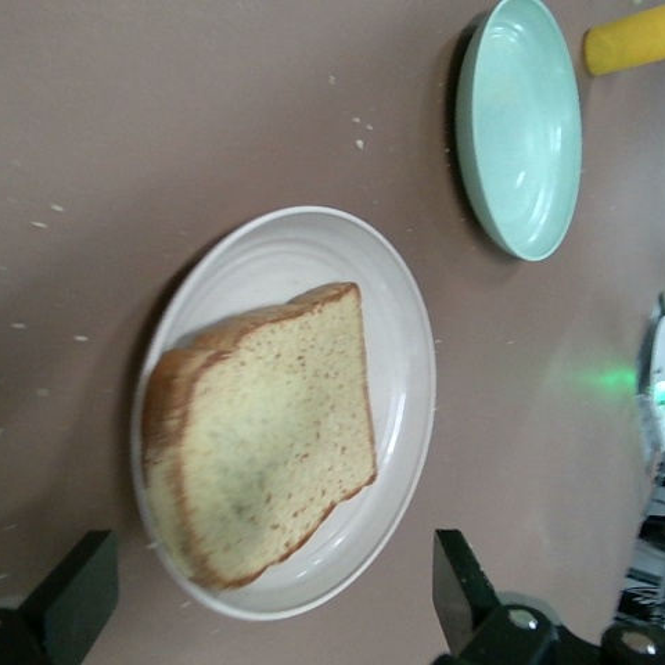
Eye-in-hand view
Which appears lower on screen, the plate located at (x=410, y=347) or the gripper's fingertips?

the gripper's fingertips

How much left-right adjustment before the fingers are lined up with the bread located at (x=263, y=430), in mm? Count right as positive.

-10

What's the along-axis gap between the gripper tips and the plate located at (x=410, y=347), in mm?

173

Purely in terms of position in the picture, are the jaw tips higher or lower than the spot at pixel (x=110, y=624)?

higher

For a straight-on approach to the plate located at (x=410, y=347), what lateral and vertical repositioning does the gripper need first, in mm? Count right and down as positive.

(72, -42)

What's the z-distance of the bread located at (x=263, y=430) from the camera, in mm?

237

